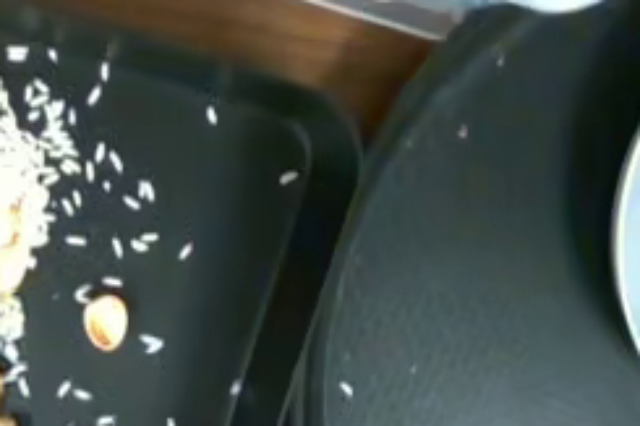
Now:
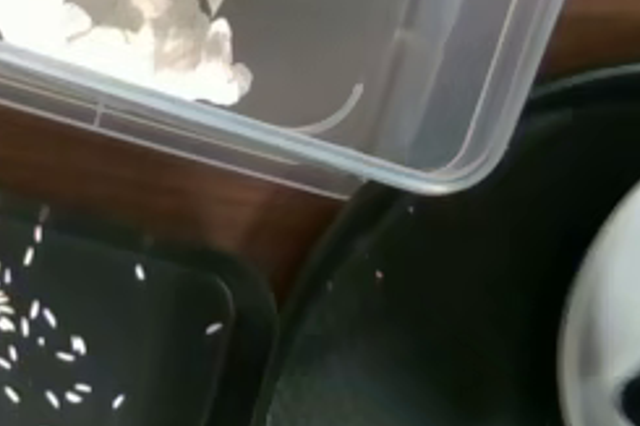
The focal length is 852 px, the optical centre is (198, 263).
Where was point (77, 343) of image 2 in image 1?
[144, 189]
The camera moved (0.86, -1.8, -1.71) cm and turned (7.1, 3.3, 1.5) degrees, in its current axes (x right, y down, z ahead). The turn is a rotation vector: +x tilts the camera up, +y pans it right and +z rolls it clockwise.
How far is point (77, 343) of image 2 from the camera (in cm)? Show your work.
Same point in image 1: (144, 189)
Lens distortion: small
Without the rotation = (144, 189) rotated by (-7.1, -3.3, -1.5) degrees = (94, 297)
Parallax in y = 297 - 343 = -46 px
Pixels from centre = 297 - 263 = 34 px
Depth = (focal length * move down - pixels from centre * move ahead) / parallax = (852 * (-1.8) - 34 * (-1.71)) / (-46) = (-1533.6 - (-58.14)) / (-46) = -1475.46 / (-46) = 32.1 cm
